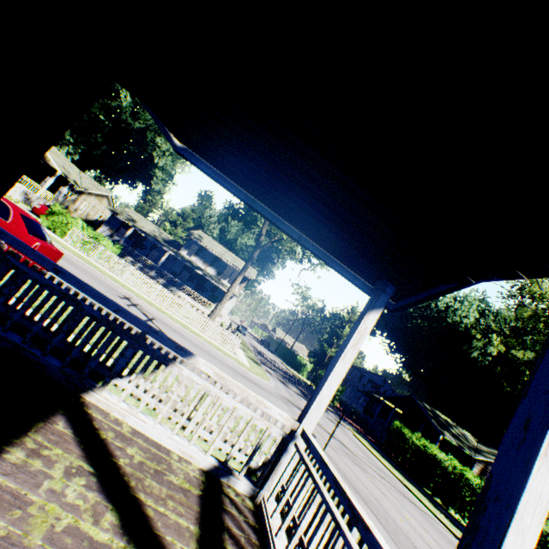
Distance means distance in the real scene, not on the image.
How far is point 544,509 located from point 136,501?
2918 mm

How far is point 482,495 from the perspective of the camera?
1588mm

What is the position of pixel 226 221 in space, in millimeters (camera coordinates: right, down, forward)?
(-10683, -11838, 61594)

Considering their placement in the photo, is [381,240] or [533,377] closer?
[533,377]

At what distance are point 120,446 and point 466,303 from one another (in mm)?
66889

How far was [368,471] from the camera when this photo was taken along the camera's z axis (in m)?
14.1

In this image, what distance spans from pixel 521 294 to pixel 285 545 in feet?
121

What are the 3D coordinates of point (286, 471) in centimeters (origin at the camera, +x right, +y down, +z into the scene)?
(16, 252, 351)

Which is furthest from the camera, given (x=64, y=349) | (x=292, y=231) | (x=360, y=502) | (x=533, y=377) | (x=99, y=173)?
(x=99, y=173)

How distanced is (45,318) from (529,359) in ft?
215

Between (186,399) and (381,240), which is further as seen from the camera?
(186,399)

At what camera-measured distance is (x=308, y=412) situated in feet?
12.4

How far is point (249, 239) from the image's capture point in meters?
60.7

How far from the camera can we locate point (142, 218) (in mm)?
41969

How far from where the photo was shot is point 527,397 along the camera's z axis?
1.69 meters

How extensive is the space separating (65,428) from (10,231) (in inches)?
329

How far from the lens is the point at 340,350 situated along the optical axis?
4.04 m

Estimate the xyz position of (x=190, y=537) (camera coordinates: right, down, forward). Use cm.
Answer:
(-74, 233, 243)

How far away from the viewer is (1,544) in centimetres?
158

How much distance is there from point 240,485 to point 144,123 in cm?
7219

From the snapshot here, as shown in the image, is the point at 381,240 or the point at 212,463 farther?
the point at 212,463

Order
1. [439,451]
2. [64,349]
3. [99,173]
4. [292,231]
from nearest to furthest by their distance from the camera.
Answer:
[292,231] → [64,349] → [439,451] → [99,173]

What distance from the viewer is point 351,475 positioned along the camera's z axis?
37.2 ft
